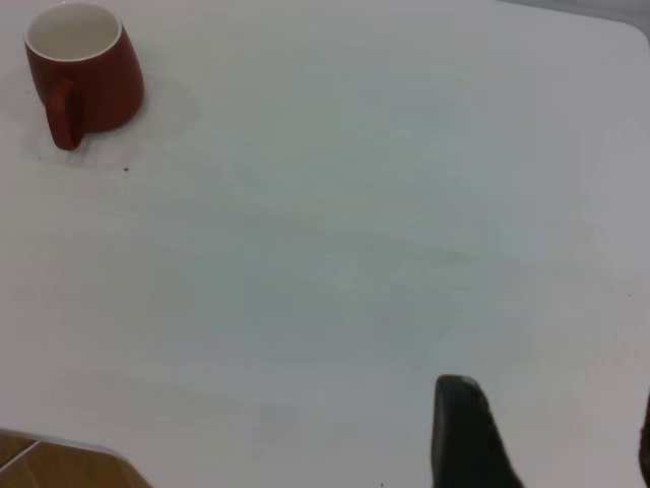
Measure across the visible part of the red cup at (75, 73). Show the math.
True size ≈ 8.9 cm
Edges: (36, 87), (135, 53)
Apparent size = sqrt((135 - 36)^2 + (87 - 53)^2) = 105 px
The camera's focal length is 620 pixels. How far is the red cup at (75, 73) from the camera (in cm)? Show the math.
Distance = focal length * true size / apparent size = 620 * 8.9 / 105 = 52.6 cm
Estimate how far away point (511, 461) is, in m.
0.44
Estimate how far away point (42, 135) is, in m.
0.57
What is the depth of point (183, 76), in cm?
62.0
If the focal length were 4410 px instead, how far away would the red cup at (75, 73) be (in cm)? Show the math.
Distance = focal length * true size / apparent size = 4410 * 8.9 / 105 = 373.8 cm
